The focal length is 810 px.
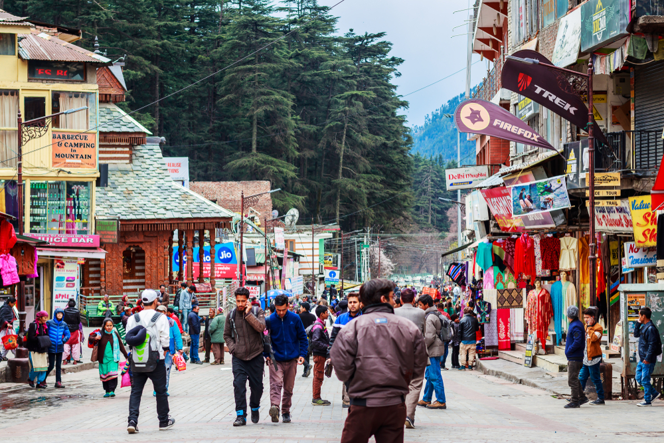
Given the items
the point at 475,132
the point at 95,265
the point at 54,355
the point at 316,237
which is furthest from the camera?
the point at 316,237

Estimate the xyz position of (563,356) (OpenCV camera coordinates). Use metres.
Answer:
(6.01, 3.50, 21.02)

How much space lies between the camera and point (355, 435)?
6.15m

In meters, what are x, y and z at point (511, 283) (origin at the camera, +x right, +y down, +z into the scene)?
(5.79, 1.99, 26.05)

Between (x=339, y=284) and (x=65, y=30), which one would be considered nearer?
(x=65, y=30)

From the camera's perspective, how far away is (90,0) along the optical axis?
5947 centimetres

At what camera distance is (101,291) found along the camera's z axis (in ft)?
112

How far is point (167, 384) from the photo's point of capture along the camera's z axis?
15.1 meters

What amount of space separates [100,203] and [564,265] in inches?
815

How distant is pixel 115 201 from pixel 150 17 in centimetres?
3327

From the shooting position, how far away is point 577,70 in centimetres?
2117

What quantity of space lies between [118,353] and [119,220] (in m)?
19.0

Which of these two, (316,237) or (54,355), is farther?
(316,237)

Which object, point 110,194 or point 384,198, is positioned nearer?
point 110,194

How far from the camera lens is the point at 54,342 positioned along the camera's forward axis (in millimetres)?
16500

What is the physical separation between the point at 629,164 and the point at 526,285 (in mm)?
8265

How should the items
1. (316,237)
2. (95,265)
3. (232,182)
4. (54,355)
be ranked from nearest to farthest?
1. (54,355)
2. (95,265)
3. (232,182)
4. (316,237)

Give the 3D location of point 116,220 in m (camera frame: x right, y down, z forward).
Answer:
(-8.49, -0.03, 31.86)

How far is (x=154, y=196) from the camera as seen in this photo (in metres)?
35.6

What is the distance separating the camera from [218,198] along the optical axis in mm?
58281

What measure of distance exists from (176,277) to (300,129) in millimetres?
38920

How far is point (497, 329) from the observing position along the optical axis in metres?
25.1

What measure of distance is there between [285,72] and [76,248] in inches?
1892
